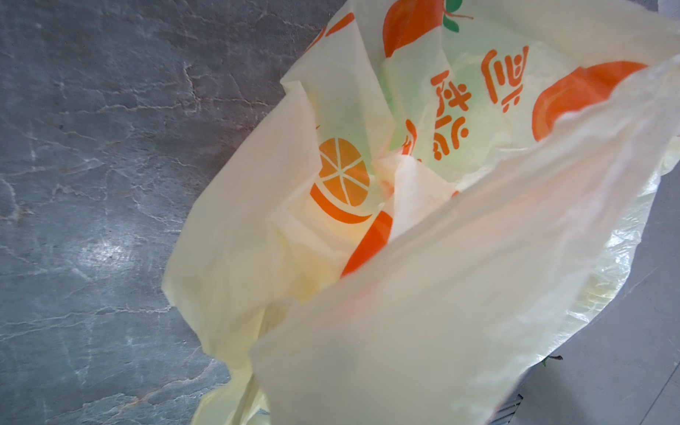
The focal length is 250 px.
The depth of pixel (193, 337) is 16.9 centimeters.
A string stretched from pixel (204, 108) to pixel (585, 383) would measure 96.8 centimeters.
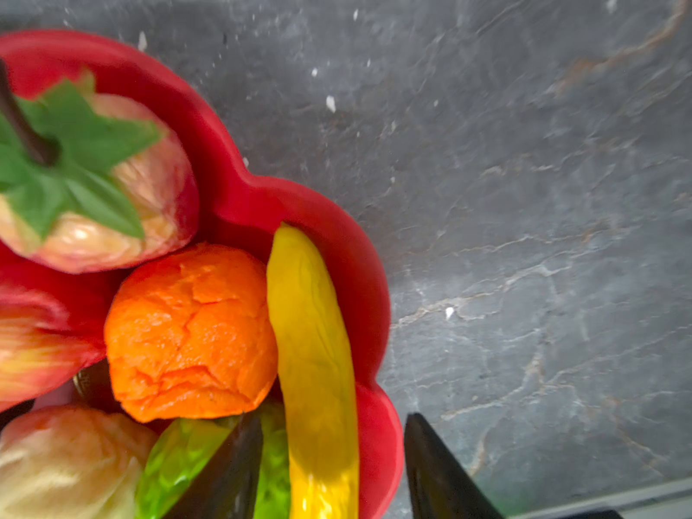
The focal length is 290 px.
The depth of pixel (640, 85) is 17.1 centimeters.
A string stretched from pixel (261, 503) to pixel (415, 325) would measure 11.0 centimeters.
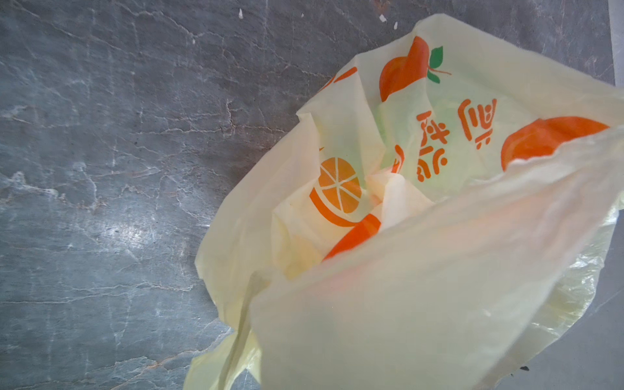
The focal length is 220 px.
The depth of pixel (481, 27) is 22.0 centimeters.
A string stretched from pixel (188, 282) to pixel (61, 362) would measure 8.6 centimeters.
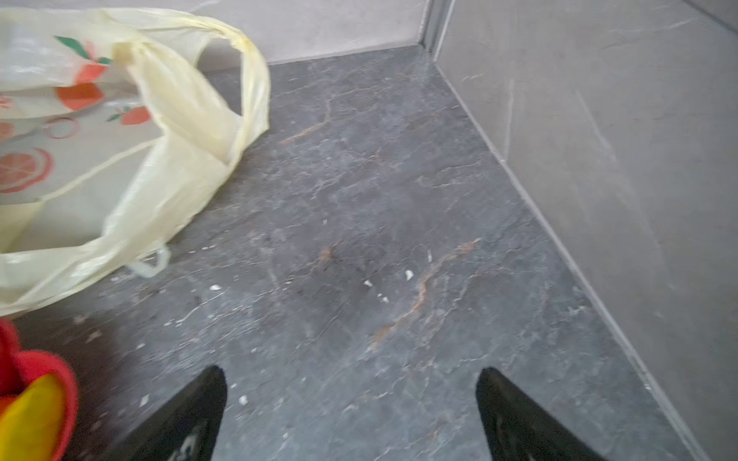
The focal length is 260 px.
The depth of pixel (458, 244) is 30.8 centimeters.
A string stretched from pixel (185, 330) to pixel (456, 424) would measure 26.7 centimeters.
